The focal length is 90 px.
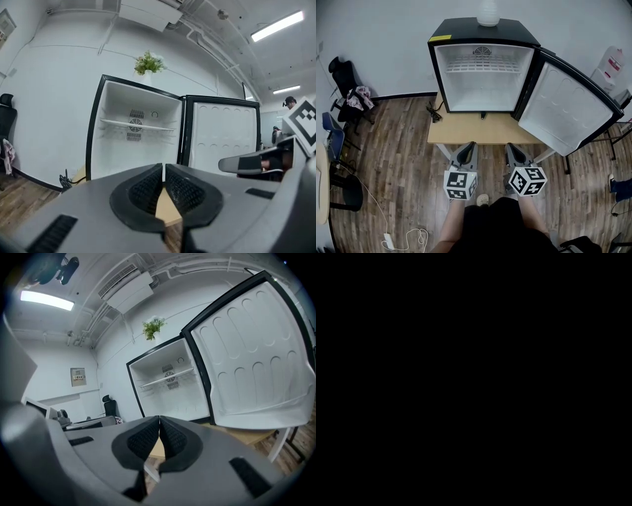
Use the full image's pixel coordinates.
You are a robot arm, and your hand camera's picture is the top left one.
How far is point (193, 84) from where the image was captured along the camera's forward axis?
1.688m

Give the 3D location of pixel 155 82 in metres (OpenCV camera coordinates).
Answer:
(-0.050, -0.714, 1.375)

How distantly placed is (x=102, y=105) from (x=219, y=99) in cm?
54.2

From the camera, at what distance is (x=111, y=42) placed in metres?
1.089

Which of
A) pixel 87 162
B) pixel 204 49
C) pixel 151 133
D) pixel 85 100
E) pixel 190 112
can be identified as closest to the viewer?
pixel 87 162

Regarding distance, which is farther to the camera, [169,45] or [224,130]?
[169,45]

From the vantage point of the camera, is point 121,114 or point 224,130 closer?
point 224,130

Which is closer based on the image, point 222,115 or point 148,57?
point 222,115

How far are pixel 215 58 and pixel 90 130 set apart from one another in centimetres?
251.1

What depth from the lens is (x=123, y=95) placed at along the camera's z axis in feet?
1.420

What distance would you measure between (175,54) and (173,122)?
72.41 inches

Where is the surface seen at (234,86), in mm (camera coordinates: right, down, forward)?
(2754, -1404, 2473)

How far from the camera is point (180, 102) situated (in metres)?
0.472

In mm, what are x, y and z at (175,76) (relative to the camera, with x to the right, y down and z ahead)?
(314, -921, 1527)

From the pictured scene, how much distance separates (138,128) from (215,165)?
0.483 meters

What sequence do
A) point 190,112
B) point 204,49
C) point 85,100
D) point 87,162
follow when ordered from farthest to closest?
point 204,49 > point 85,100 > point 190,112 > point 87,162

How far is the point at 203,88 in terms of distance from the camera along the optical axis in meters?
1.804

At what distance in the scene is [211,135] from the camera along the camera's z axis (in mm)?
397

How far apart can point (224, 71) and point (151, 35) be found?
2557 millimetres

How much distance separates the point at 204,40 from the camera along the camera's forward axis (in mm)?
1207

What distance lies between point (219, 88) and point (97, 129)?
9.126 feet

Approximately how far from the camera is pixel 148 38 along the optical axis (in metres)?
1.341

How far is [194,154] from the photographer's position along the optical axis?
0.407 metres
